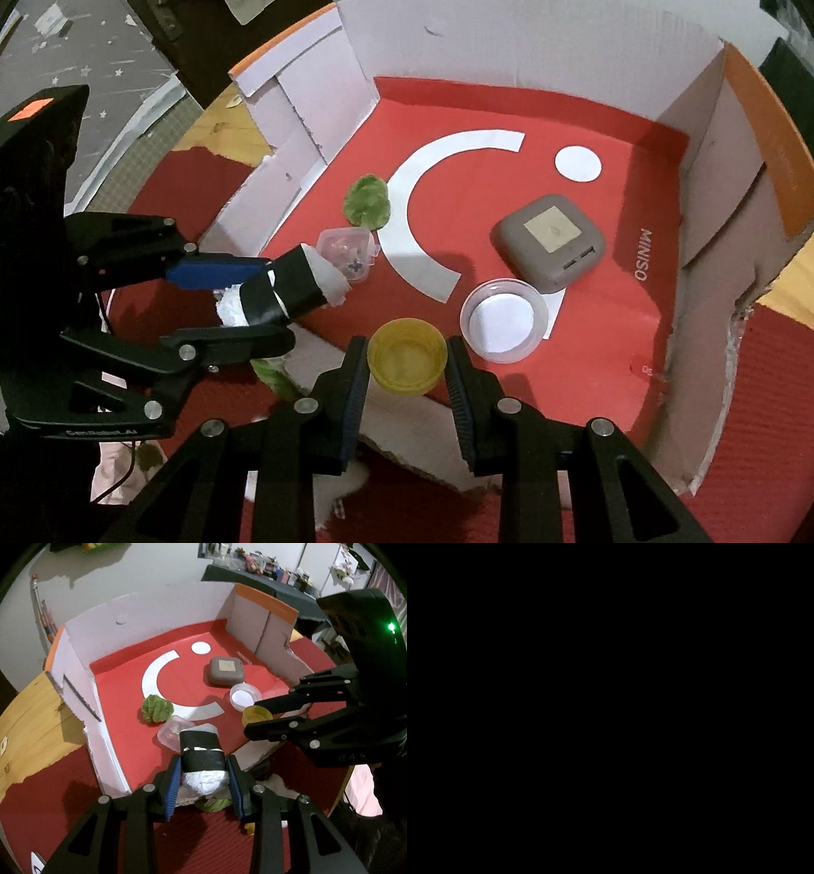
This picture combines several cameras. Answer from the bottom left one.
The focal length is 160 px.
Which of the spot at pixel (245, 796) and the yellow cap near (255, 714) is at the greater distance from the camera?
yellow cap near (255, 714)
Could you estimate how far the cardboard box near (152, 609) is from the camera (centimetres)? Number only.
18.3
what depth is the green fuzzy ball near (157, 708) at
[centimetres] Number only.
15.6
